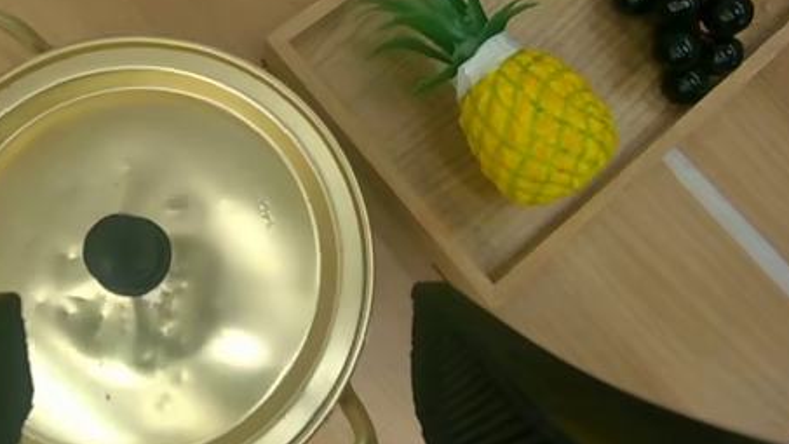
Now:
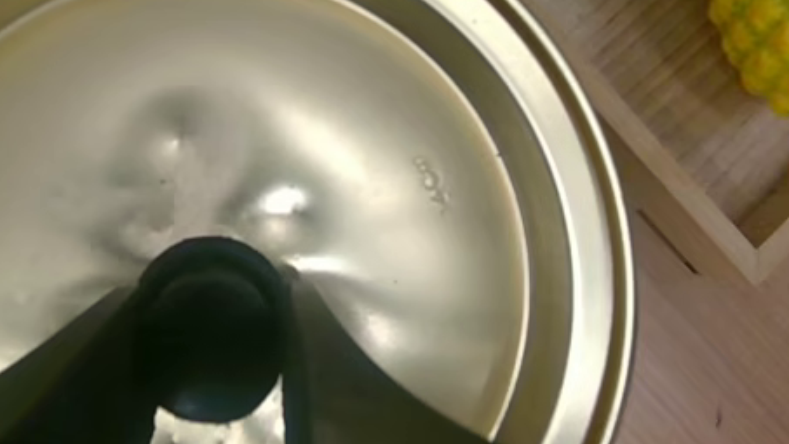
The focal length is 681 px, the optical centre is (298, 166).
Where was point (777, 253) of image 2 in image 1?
[507, 288]
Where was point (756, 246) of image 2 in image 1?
[494, 283]
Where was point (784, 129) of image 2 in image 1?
[528, 214]
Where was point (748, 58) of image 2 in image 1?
[477, 156]
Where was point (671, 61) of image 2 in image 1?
[451, 164]
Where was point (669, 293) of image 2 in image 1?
hidden
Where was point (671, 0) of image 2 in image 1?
[452, 126]
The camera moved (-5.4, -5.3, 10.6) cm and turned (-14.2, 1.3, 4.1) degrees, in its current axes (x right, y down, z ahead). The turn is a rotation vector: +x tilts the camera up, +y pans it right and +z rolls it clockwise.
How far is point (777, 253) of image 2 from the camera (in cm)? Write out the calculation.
In image 1: (507, 288)
Lens distortion: too large to triangulate
Estimated depth ≈ 19.9 cm
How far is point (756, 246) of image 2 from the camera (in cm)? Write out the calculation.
In image 1: (494, 283)
Lens distortion: small
With the camera's turn undone = (494, 283) rotated by (14.2, -1.3, -4.1) degrees = (477, 99)
Disparity in x = 477 - 756 = -279 px
Pixels from centre = 477 - 298 = 179 px
Depth = (focal length * move right - pixels from centre * move ahead) / disparity = (681 * (-5.4) - 179 * 10.6) / (-279) = (-3677.4 - 1897.4) / (-279) = -5574.8 / (-279) = 20.0 cm
